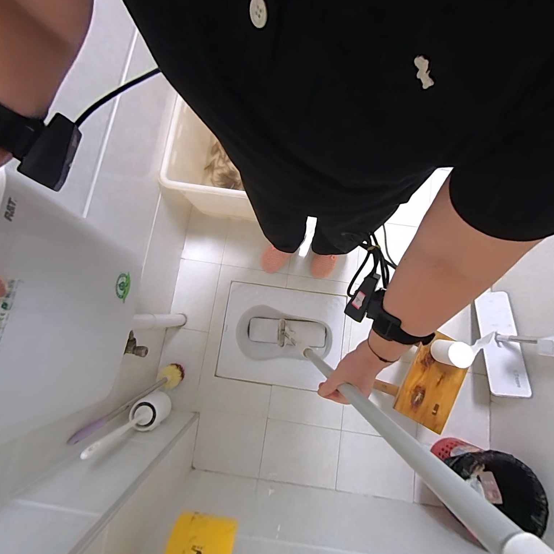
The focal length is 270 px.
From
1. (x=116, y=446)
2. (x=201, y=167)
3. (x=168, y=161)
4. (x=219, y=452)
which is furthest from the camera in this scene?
(x=201, y=167)

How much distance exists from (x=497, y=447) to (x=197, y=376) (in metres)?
1.188

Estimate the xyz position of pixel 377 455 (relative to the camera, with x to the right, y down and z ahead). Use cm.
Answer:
(40.2, 71.8, 108.7)

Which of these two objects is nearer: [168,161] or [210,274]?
[168,161]

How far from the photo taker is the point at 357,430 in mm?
1103

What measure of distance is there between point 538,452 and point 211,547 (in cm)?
102.5

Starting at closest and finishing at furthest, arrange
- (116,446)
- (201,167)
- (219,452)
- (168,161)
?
(116,446)
(168,161)
(219,452)
(201,167)

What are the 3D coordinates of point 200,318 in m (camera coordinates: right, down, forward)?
(-0.341, 0.184, 1.207)

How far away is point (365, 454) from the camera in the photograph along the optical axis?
42.63 inches

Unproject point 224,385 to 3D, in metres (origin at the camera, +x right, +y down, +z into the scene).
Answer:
(-0.222, 0.458, 1.145)

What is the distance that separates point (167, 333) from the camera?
118.2 cm

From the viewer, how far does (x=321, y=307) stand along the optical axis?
1.219m

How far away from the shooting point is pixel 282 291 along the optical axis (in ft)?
4.088

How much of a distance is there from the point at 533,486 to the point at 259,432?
0.922 m

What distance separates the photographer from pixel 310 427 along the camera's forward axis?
3.630 feet

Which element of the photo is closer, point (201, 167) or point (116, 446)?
point (116, 446)

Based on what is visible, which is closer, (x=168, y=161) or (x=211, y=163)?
(x=168, y=161)

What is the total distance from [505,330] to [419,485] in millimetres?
686

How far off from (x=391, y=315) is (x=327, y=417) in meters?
0.953

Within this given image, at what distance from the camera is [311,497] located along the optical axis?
1.060m

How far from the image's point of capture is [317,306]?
4.015ft

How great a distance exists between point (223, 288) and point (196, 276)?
139 mm

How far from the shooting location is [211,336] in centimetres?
118.1
